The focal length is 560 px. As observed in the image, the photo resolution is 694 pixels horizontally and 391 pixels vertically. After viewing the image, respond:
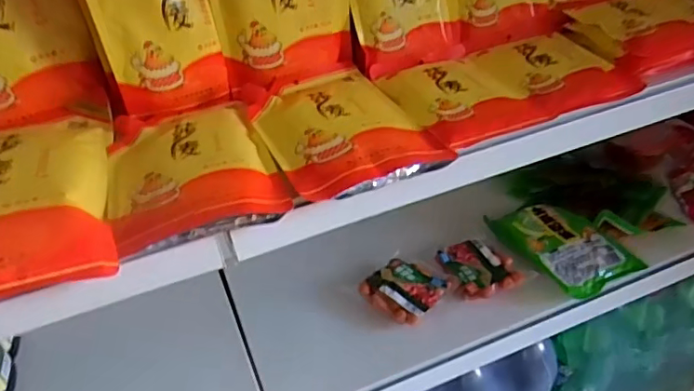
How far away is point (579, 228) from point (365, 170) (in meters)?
0.519

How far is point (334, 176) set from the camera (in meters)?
0.452

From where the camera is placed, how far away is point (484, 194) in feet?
2.872

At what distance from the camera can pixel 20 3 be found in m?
0.535

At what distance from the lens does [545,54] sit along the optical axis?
616 millimetres

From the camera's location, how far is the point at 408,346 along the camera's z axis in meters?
0.707

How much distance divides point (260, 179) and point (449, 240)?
43.3 cm

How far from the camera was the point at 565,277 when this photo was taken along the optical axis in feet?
2.491

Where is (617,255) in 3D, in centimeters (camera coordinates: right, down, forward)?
(39.1, 8.7, 80.5)

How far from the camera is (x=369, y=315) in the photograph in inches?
28.85

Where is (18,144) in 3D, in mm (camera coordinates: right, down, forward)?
(-296, -46, 502)

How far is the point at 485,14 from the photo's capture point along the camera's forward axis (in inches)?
25.72

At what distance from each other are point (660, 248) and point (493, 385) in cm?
31.3

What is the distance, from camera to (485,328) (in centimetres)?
73.4

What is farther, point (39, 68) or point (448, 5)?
point (448, 5)

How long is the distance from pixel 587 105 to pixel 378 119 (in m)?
0.207

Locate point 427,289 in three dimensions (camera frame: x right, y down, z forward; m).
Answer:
(0.108, 0.126, 0.745)

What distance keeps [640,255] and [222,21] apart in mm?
654

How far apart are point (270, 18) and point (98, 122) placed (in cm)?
20.6

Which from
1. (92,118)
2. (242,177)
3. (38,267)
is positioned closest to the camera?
(38,267)

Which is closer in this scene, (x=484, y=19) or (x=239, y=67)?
(x=239, y=67)

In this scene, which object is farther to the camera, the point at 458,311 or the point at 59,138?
the point at 458,311

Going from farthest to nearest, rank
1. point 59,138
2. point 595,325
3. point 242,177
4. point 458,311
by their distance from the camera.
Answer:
1. point 595,325
2. point 458,311
3. point 59,138
4. point 242,177
